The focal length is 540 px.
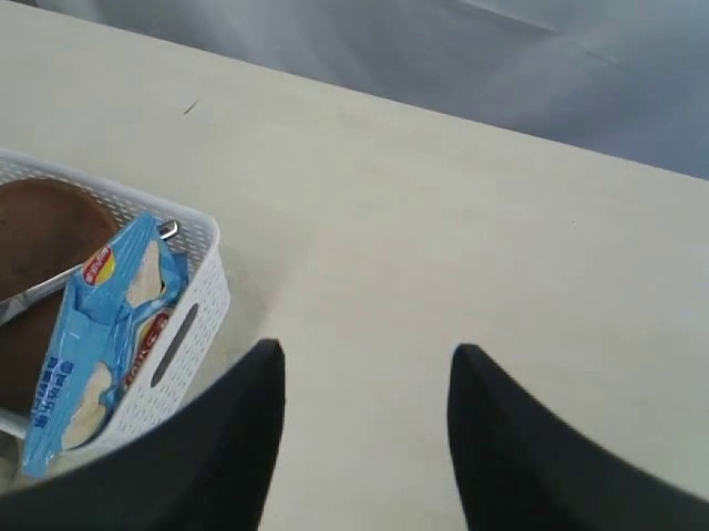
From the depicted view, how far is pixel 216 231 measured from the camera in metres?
0.324

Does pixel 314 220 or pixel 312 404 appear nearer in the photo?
pixel 312 404

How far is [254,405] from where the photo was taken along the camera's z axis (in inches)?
3.60

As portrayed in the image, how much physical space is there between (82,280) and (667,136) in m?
0.764

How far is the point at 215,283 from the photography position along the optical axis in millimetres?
356

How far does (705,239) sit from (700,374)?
0.365 feet

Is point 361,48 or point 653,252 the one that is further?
point 361,48

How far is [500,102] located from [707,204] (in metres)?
0.422

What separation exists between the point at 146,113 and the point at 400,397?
0.337 meters

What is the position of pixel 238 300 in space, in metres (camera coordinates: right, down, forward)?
(-0.085, 0.042, 0.405)

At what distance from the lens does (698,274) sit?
41.1 centimetres

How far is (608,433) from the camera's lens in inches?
13.97

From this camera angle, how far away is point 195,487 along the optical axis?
0.065 meters

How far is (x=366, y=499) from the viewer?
0.337 metres

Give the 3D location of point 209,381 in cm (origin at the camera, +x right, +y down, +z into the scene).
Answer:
(-9.8, 9.4, 37.4)

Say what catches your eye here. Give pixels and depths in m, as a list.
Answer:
- basket [188,321]: 0.332 m

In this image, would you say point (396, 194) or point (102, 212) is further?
point (396, 194)

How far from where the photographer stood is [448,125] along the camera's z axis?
1.590 feet
